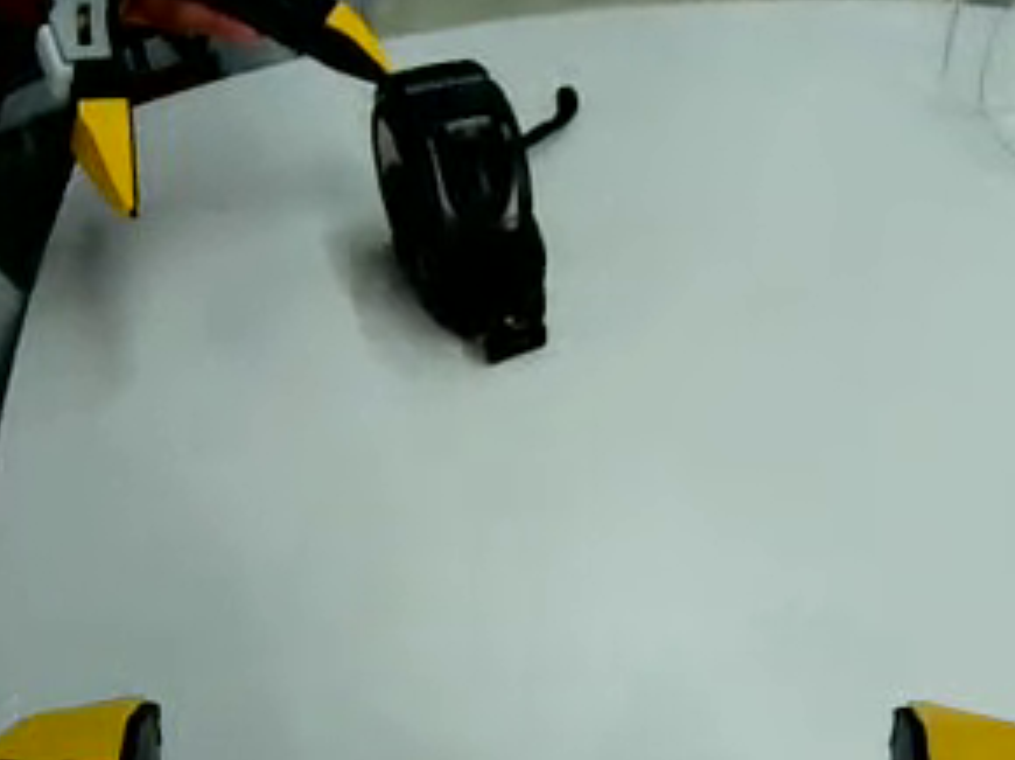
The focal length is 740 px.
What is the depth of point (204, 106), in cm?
49.1
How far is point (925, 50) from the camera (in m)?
0.560
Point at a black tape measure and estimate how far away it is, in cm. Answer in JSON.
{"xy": [453, 145], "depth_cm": 24.0}
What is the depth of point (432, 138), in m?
0.240
